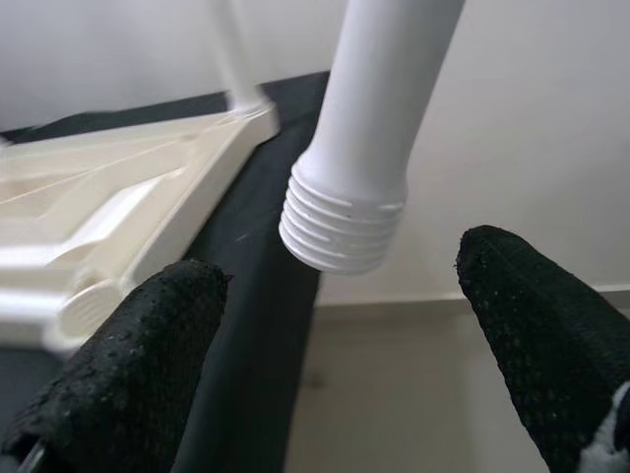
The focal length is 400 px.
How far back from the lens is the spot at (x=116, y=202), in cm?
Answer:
41 cm.
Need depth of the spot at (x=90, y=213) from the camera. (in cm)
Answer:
The depth is 41 cm.
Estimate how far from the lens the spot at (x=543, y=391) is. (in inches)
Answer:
Estimated at 3 in.
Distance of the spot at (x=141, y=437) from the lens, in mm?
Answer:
Around 60 mm.
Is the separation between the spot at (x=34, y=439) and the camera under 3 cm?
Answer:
Nope.
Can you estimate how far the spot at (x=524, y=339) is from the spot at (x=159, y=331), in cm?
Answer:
approx 6 cm
